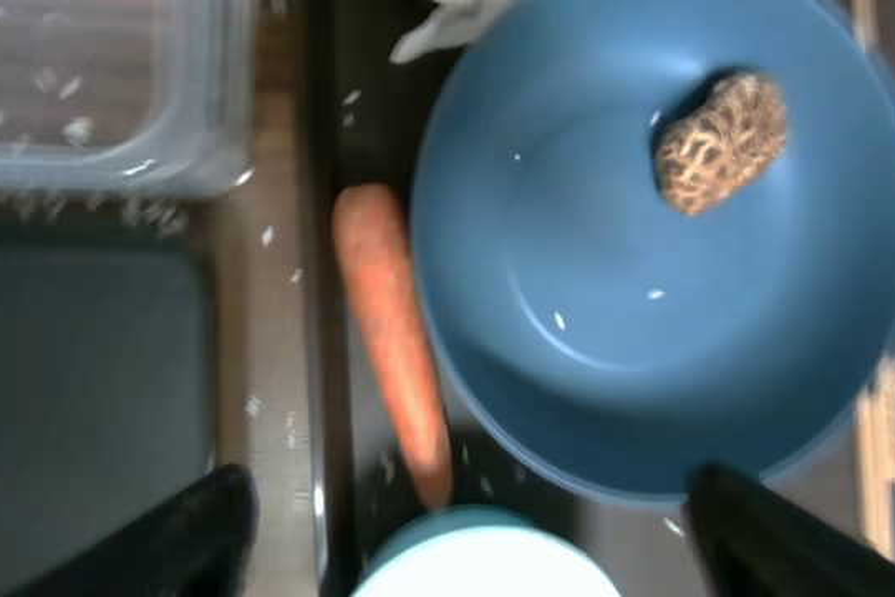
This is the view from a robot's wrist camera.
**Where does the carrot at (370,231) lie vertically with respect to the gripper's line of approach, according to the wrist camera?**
Approximately 0.007 m up.

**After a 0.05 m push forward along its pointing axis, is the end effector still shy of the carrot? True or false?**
True

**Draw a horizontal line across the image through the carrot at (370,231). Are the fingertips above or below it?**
In the image, the fingertips are below the carrot at (370,231).

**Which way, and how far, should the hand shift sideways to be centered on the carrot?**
Approximately 0.036 m to the left.

